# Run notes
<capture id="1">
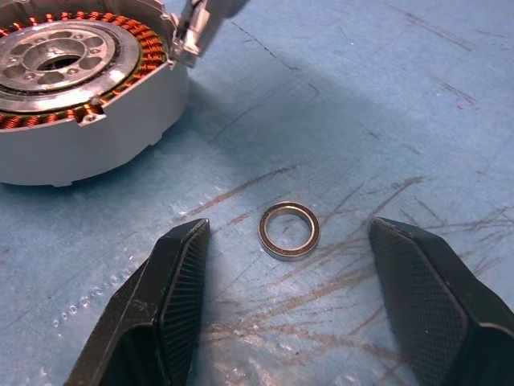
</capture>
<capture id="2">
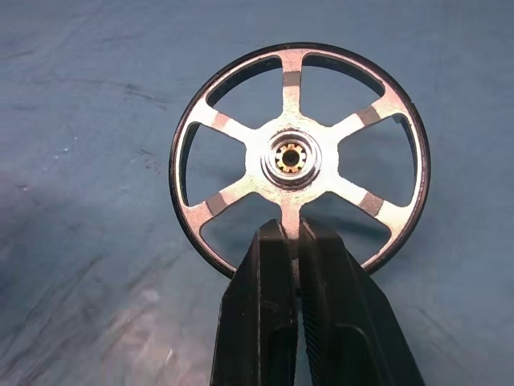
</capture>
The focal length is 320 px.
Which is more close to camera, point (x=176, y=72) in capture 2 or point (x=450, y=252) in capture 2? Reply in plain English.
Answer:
Going with point (x=450, y=252) in capture 2.
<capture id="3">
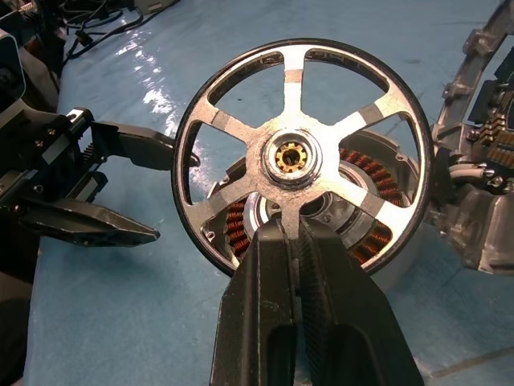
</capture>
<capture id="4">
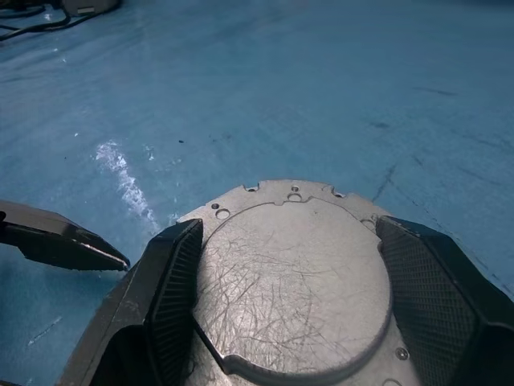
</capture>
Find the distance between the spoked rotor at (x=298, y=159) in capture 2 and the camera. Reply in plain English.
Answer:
The depth is 99 mm.
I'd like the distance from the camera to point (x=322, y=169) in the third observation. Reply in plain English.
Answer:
Close to 95 mm.
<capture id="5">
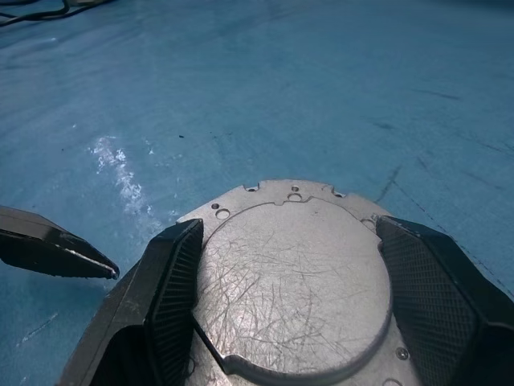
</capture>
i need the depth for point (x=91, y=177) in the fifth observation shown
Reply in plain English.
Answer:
211 mm from the camera.
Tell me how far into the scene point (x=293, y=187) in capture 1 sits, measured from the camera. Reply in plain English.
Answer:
116 mm.
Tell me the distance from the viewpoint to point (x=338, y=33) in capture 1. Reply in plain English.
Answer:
About 178 mm.
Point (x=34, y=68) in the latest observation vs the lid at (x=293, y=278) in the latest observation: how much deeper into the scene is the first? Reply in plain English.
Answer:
Looks like 295 mm.
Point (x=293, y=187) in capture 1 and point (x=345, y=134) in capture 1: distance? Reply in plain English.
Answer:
That's roughly 36 mm.
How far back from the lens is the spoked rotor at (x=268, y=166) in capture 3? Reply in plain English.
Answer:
Its depth is about 97 mm.
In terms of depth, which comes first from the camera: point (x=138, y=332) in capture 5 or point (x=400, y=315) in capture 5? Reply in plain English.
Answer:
point (x=138, y=332) in capture 5
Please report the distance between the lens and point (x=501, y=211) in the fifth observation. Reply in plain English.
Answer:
Around 157 mm.
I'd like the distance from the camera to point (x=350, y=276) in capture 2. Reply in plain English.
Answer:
71 mm from the camera.
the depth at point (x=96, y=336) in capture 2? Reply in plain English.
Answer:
That's 131 mm.
